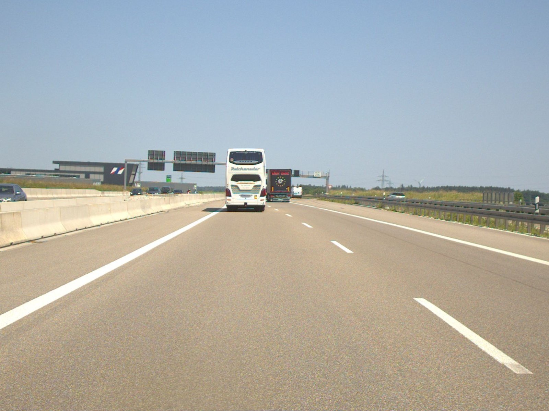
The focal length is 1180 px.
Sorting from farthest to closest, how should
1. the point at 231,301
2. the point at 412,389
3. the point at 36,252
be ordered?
1. the point at 36,252
2. the point at 231,301
3. the point at 412,389

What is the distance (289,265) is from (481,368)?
1273 centimetres

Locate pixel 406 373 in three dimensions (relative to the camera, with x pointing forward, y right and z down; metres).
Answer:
(9.63, 1.08, 1.37)

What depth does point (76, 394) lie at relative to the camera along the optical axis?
8548mm

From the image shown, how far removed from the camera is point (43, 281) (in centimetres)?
1821

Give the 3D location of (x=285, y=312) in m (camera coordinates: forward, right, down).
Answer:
(14.13, 0.14, 1.28)

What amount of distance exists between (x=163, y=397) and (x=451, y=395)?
6.86 ft

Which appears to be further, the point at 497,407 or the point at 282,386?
the point at 282,386

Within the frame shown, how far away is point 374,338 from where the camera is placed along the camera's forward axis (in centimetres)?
1188

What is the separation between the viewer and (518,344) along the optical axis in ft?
37.8

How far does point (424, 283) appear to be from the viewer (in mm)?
18622

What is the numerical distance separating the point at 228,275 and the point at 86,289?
3578mm

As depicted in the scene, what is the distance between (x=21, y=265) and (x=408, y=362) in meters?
12.7

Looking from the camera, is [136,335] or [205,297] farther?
[205,297]

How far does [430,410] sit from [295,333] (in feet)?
13.5

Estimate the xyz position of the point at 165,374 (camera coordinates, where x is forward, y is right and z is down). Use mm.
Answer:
(9542, -885, 1369)

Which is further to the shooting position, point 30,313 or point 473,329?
point 30,313

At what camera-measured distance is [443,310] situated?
47.8 feet

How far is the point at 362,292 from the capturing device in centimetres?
1693

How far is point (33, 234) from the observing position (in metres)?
30.6

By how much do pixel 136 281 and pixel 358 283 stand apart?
11.6ft

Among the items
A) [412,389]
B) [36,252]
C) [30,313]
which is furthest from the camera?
[36,252]

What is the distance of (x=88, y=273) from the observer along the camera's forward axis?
20009mm
